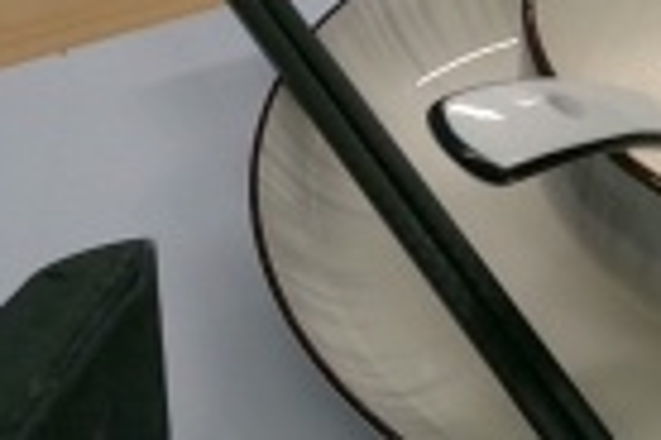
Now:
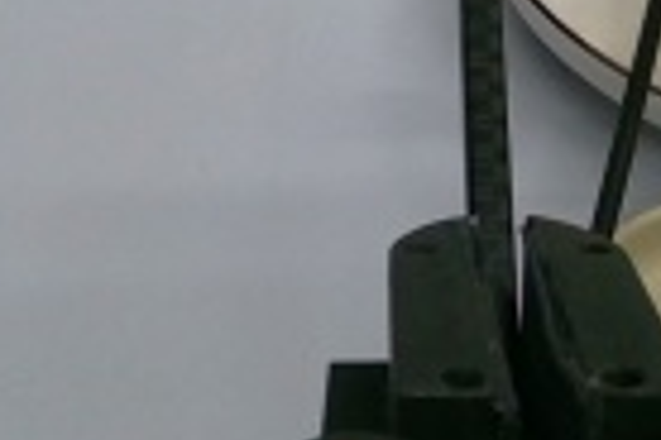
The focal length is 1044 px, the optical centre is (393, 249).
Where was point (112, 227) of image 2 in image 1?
out of view
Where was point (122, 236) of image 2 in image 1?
out of view
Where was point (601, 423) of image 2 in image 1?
on the gripper
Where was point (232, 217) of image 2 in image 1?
out of view
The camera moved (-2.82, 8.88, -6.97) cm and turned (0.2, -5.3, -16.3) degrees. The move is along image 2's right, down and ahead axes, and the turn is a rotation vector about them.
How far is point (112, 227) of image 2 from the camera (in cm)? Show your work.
Match in image 1: out of view, so can't triangulate
Estimated depth ~ 22.9 cm
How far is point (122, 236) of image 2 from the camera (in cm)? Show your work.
Match in image 1: out of view, so can't triangulate
Estimated depth ~ 22.7 cm
